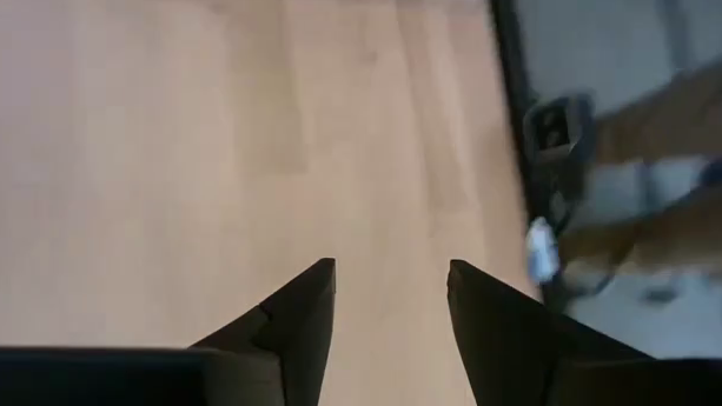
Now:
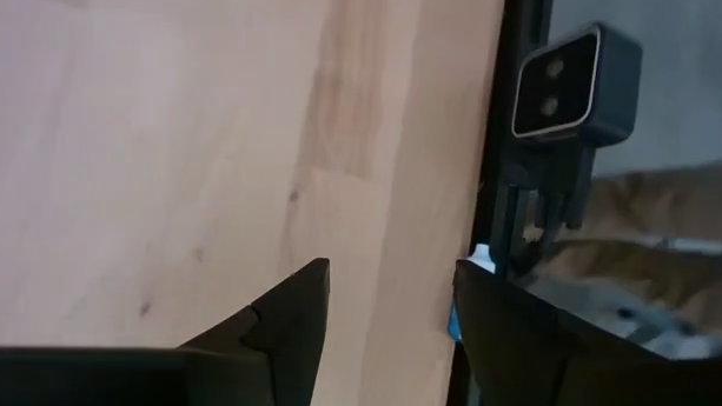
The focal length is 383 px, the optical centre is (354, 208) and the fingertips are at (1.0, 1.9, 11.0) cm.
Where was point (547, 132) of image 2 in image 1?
[554, 151]
